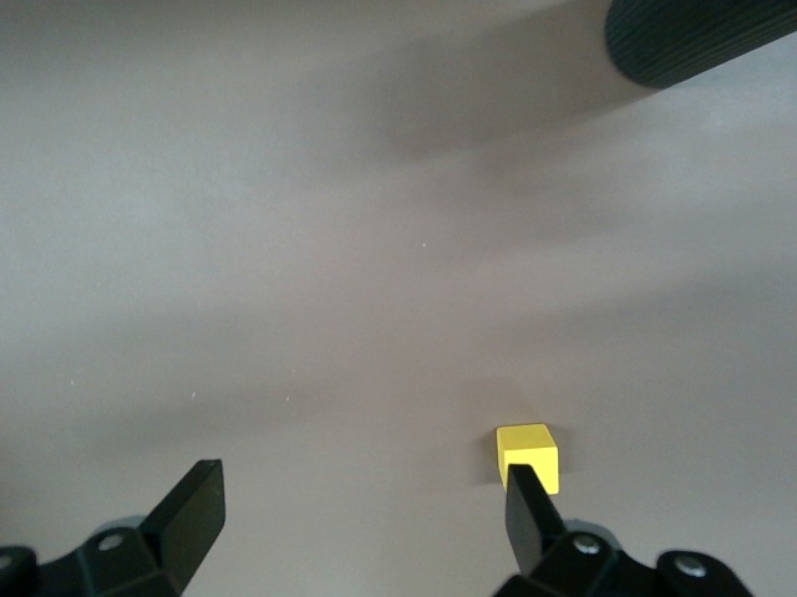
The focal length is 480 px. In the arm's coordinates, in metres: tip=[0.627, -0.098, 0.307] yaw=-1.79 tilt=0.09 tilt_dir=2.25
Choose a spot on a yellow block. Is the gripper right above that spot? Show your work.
Yellow block: at (524, 444)
Spot straight below the gripper: (405, 301)
Gap right in the picture ≈ 0.113 m
Gap up in the picture ≈ -0.129 m
Picture right, in the arm's axes = (cos(yaw), sin(yaw)) = (cos(-1.79), sin(-1.79)) = (-0.217, -0.976)
Picture up, in the arm's axes = (-sin(yaw), cos(yaw)) = (0.976, -0.217)
Move = gap right × picture right + gap up × picture up = 0.113 × (-0.217, -0.976) + (-0.129) × (0.976, -0.217) = (-0.150, -0.082) m
New position = tip + move = (0.627, -0.098) + (-0.150, -0.082) = (0.477, -0.180) m
Distance to move = √((-0.150)² + (-0.082)²) = 0.171 m
Lined up (within 0.02 m)? 0.171 ≥ 0.02, so no
